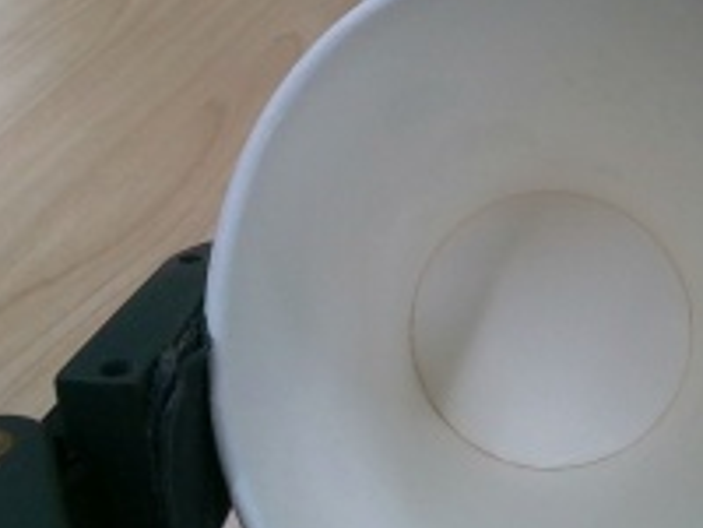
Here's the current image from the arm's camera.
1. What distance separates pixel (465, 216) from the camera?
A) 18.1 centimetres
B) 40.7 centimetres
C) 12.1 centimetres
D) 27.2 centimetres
C
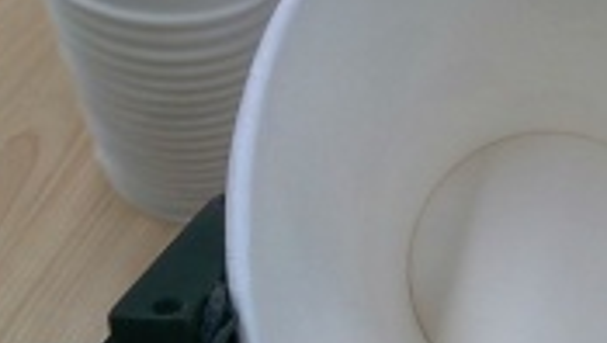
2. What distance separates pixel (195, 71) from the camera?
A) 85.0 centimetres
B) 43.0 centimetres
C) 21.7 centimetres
C
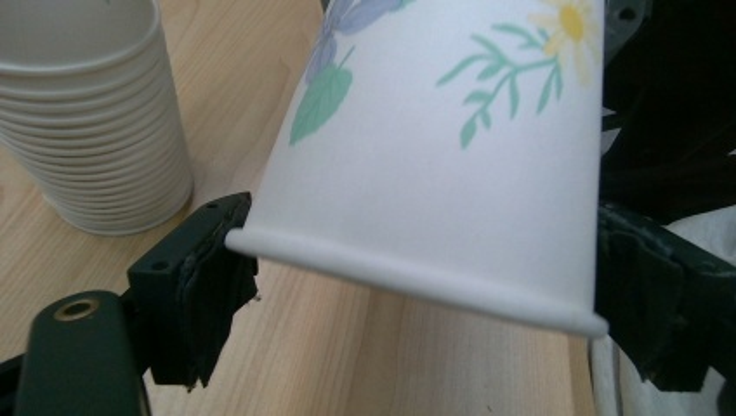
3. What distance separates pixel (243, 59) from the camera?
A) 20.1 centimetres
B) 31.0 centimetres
B
